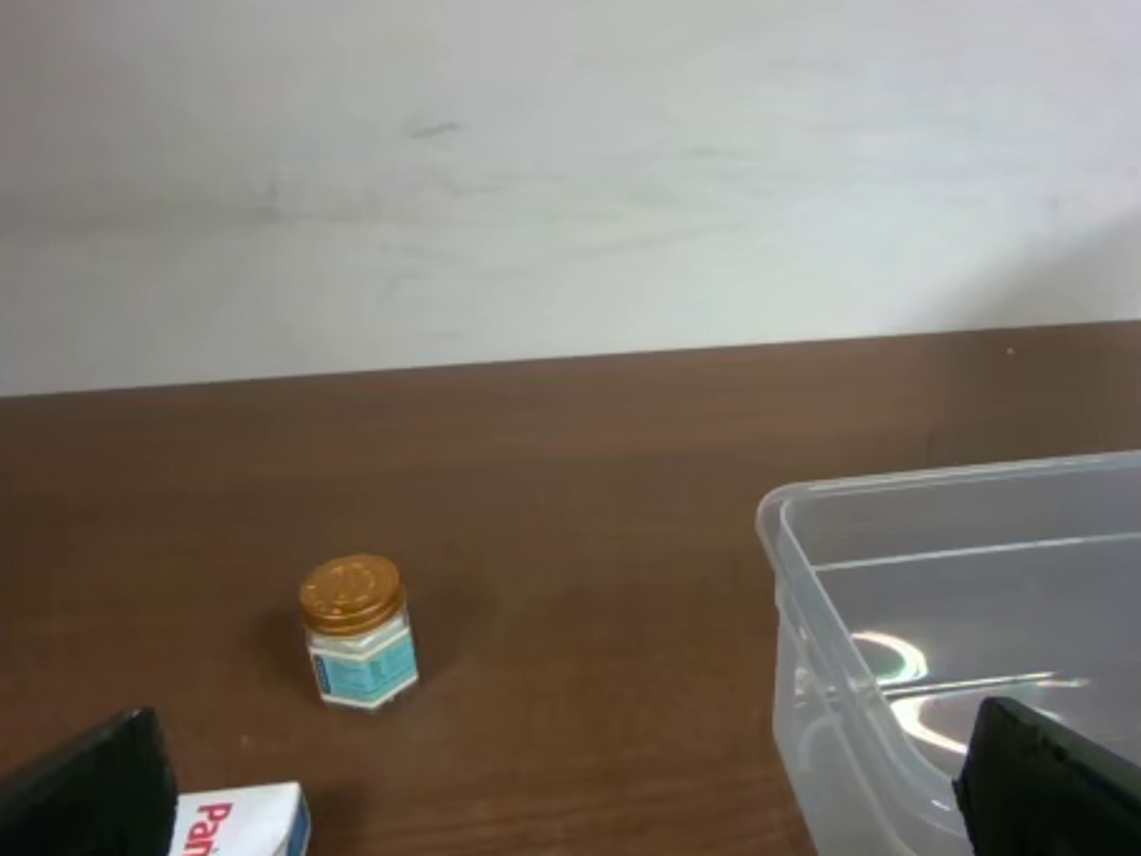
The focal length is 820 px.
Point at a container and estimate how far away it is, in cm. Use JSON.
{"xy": [352, 594], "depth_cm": 30.8}
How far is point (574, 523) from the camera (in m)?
0.434
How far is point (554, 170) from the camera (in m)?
0.565
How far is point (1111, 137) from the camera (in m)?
0.587
